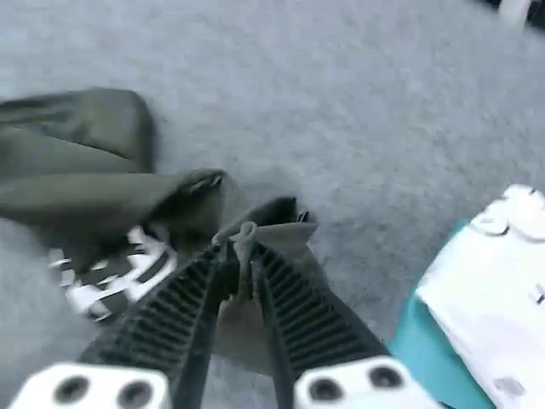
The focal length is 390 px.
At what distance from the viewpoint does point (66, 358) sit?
283 millimetres

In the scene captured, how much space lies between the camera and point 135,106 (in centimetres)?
30.1

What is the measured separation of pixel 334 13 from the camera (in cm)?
34.1

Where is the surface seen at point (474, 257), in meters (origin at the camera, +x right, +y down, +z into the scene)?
(0.137, 0.038, 0.257)

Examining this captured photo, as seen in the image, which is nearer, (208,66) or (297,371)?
(297,371)

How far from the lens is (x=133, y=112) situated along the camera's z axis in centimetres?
29.7

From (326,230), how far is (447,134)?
0.447 ft

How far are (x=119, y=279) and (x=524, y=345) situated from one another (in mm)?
262

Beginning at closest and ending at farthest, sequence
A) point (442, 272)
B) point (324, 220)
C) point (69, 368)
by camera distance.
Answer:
1. point (69, 368)
2. point (442, 272)
3. point (324, 220)

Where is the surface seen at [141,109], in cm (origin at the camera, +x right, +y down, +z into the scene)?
(-9.9, -7.1, 30.5)

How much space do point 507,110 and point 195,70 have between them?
0.274 metres

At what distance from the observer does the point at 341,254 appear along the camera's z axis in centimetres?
31.0

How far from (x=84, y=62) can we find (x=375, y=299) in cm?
30.3

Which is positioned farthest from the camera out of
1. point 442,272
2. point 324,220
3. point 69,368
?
point 324,220

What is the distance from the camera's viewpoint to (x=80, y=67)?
0.316 metres

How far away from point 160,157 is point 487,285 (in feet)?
0.825

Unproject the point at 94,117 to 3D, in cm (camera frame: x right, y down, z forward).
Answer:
(-12.8, -6.1, 28.8)

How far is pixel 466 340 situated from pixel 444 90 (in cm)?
20.9

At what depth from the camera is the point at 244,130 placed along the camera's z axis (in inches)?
12.51

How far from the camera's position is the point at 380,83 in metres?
0.335

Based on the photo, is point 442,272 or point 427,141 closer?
point 442,272

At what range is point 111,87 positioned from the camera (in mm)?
315
